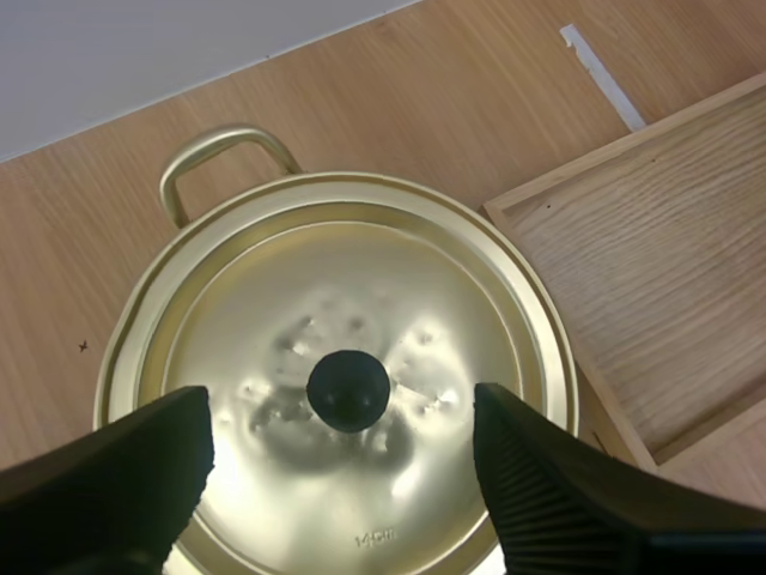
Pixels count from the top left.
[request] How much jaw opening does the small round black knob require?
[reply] 2.5 centimeters
